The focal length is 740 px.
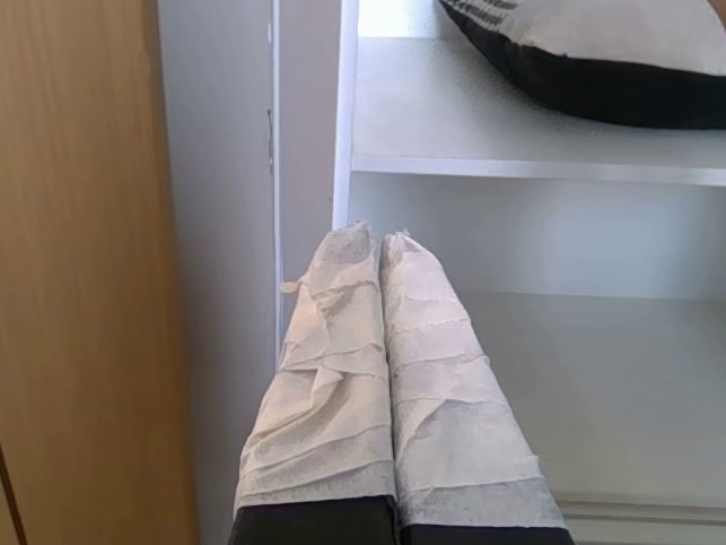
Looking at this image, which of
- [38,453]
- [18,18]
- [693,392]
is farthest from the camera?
[693,392]

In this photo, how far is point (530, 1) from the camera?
0.804 m

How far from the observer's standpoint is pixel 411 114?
0.818 metres

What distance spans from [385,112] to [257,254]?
0.239 m

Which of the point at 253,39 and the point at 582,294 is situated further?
the point at 582,294

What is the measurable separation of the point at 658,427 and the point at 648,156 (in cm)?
46.9

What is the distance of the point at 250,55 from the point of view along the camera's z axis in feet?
2.009

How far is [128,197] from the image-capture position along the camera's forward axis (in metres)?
0.558

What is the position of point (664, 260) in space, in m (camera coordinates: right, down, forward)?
(0.503, -0.019, 1.271)

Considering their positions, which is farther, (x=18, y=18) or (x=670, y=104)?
(x=670, y=104)

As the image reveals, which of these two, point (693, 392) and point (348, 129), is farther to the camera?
point (693, 392)

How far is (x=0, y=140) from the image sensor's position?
53.7cm

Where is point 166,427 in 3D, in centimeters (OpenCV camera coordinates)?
(-18.3, 14.5, 66.6)

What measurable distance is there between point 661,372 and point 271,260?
28.49 inches

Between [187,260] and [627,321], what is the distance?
82.5cm

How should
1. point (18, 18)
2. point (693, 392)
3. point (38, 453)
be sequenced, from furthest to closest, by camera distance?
point (693, 392) → point (38, 453) → point (18, 18)

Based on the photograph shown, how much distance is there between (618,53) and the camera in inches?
28.41

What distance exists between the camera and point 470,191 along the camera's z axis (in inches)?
46.86

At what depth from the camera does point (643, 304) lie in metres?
1.290

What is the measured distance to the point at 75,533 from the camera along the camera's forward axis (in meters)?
0.725

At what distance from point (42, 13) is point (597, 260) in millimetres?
995

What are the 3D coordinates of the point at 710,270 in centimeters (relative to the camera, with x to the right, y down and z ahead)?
(58.5, -0.2, 128.6)

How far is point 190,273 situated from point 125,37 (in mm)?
259
